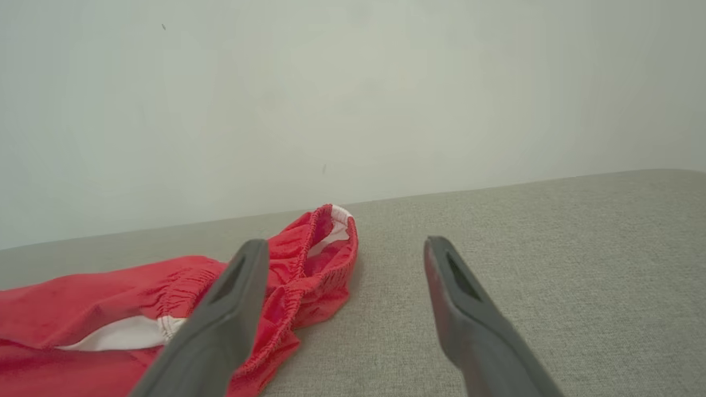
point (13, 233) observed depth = 749 millimetres
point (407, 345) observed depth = 239 millimetres
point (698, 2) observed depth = 503 millimetres
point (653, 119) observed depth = 556 millimetres
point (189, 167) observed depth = 662 millimetres
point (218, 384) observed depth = 75 millimetres
